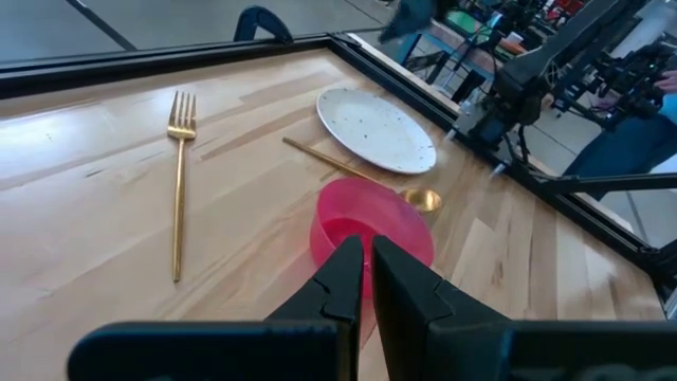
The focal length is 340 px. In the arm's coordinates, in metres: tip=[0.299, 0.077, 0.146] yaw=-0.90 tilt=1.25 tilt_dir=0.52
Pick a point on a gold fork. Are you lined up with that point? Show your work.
Gold fork: at (182, 131)
Where the gripper would land, going straight down: below the picture
Gap right in the picture: about -0.124 m
Gap up in the picture: about 0.241 m
Picture right, in the arm's axes = (cos(yaw), sin(yaw)) = (cos(-0.90), sin(-0.90)) = (0.622, -0.783)
Picture up, in the arm's axes = (-sin(yaw), cos(yaw)) = (0.783, 0.622)
Move = gap right * picture right + gap up * picture up = -0.124 * (0.622, -0.783) + 0.241 * (0.783, 0.622) = (0.112, 0.247) m
Target = tip + move = (0.299, 0.077) + (0.112, 0.247) = (0.411, 0.324) m
Length of the move = sqrt(0.112^2 + 0.247^2) = 0.271 m
Lined up (within 0.02 m)? 0.271 >= 0.02, so no
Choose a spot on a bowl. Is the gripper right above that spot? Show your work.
Bowl: at (361, 210)
Where the gripper would land, going straight down: below the picture
Gap right in the picture: about 0.077 m
Gap up in the picture: about 0.202 m
Picture right, in the arm's axes = (cos(yaw), sin(yaw)) = (cos(-0.90), sin(-0.90)) = (0.622, -0.783)
Picture up, in the arm's axes = (-sin(yaw), cos(yaw)) = (0.783, 0.622)
Move = gap right * picture right + gap up * picture up = 0.077 * (0.622, -0.783) + 0.202 * (0.783, 0.622) = (0.206, 0.065) m
Target = tip + move = (0.299, 0.077) + (0.206, 0.065) = (0.505, 0.142) m
Length of the move = sqrt(0.206^2 + 0.065^2) = 0.216 m
Lined up (within 0.02 m)? 0.216 >= 0.02, so no
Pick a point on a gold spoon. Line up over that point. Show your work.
Gold spoon: at (421, 197)
Where the gripper would land, going straight down: below the picture
Gap right in the picture: about 0.166 m
Gap up in the picture: about 0.264 m
Picture right, in the arm's axes = (cos(yaw), sin(yaw)) = (cos(-0.90), sin(-0.90)) = (0.622, -0.783)
Picture up, in the arm's axes = (-sin(yaw), cos(yaw)) = (0.783, 0.622)
Move = gap right * picture right + gap up * picture up = 0.166 * (0.622, -0.783) + 0.264 * (0.783, 0.622) = (0.310, 0.034) m
Target = tip + move = (0.299, 0.077) + (0.310, 0.034) = (0.609, 0.111) m
Length of the move = sqrt(0.310^2 + 0.034^2) = 0.312 m
Lined up already (within 0.02 m)? 0.312 >= 0.02, so no
